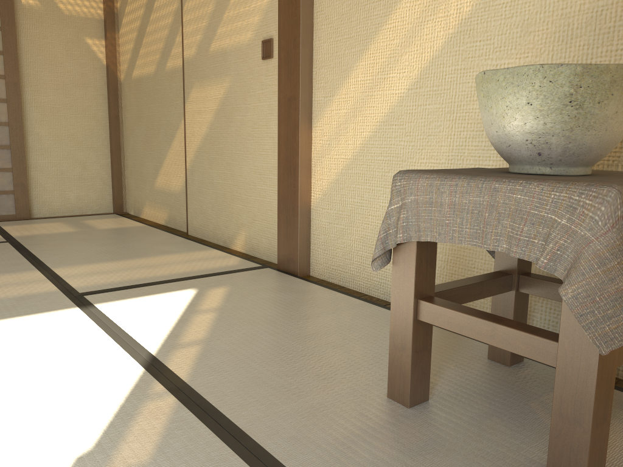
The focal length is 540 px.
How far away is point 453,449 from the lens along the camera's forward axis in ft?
3.86

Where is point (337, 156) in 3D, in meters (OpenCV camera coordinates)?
(0.12, -0.35, 2.49)

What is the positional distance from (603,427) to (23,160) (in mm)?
4528

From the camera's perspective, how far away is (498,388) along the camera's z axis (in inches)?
58.1

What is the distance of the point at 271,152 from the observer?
116 inches

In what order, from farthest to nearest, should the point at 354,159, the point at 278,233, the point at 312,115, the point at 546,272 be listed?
the point at 278,233 > the point at 312,115 > the point at 354,159 > the point at 546,272

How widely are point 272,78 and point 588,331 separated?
2.27 metres

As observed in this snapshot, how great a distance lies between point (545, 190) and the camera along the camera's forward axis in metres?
1.00

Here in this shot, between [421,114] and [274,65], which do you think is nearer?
[421,114]

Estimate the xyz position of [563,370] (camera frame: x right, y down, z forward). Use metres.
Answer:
(0.47, 0.26, 1.02)

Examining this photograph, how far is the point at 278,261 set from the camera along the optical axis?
283cm

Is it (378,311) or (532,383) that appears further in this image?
(378,311)

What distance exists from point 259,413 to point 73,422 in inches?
17.1

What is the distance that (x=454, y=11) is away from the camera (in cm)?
191

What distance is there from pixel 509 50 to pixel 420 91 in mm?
386

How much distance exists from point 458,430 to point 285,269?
1.63 metres

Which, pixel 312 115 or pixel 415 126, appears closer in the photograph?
pixel 415 126

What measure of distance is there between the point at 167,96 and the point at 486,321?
344 cm

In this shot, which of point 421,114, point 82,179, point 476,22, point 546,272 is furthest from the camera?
point 82,179

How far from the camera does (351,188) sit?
2.43 meters

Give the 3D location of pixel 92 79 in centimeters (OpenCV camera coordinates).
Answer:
(-191, -134, 470)

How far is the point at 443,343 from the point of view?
180cm

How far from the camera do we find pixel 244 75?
308cm
